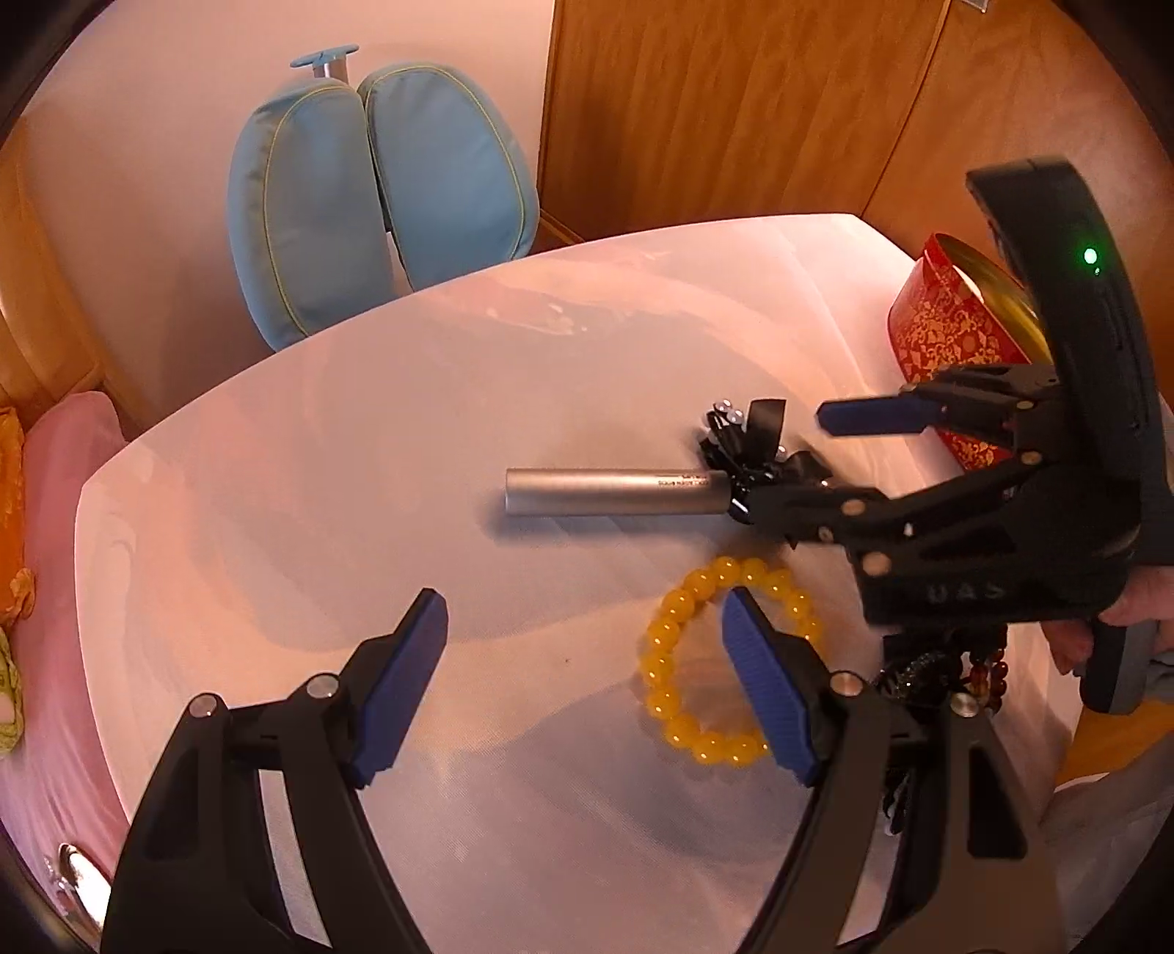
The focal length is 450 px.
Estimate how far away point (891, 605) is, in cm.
9.4
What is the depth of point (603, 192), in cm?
78.8
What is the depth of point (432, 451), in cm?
17.6
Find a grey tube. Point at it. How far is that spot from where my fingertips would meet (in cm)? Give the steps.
Where the fingertips would meet: at (583, 599), depth ≈ 13.1 cm
Grey tube: at (544, 492), depth ≈ 15.7 cm
Ahead = object depth - fingertip depth = 15.7 - 13.1 = 2.6 cm
Right of the fingertips ≈ -1.4 cm
Down from the fingertips ≈ -3.1 cm
Straight-line distance = sqrt(ahead^2 + right^2 + down^2) = sqrt(2.6^2 + (-1.4)^2 + (-3.1)^2) = 4.3 cm
